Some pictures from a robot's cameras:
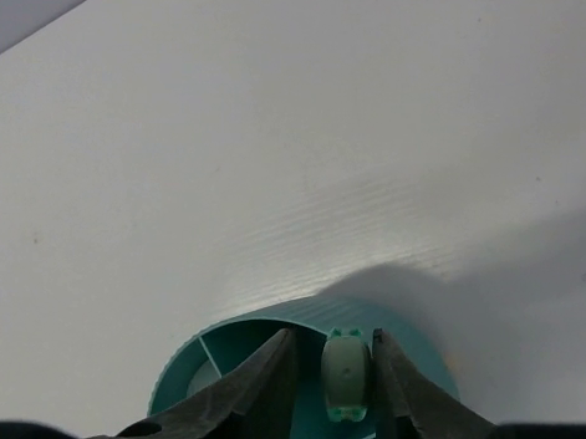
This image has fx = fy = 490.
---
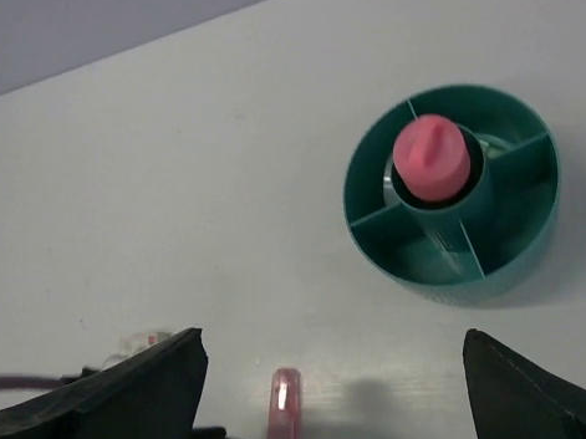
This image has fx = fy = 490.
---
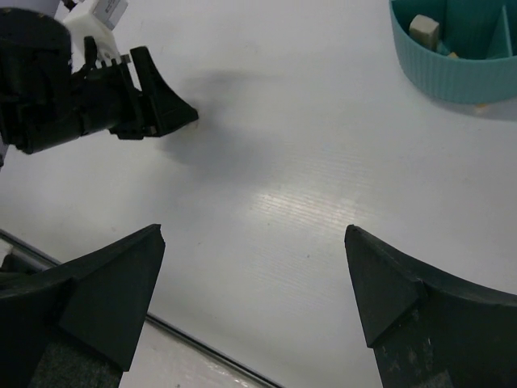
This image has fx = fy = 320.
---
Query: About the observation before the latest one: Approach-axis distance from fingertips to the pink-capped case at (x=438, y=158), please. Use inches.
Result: 5.8 in
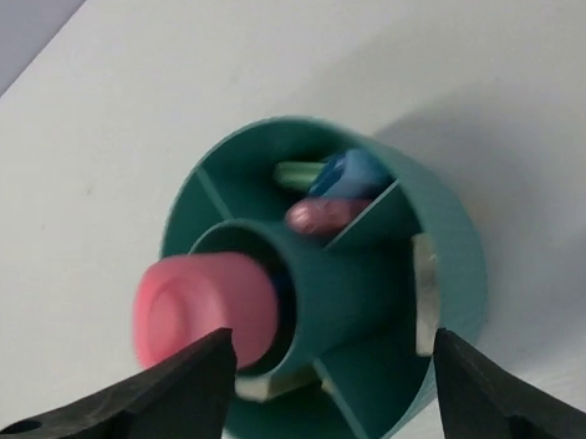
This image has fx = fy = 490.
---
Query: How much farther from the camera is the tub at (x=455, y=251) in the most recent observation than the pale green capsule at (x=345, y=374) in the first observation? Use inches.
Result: 2.5 in
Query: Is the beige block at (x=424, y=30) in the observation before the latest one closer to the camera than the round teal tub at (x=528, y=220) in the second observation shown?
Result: yes
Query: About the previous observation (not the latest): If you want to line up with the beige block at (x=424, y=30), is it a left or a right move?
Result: right
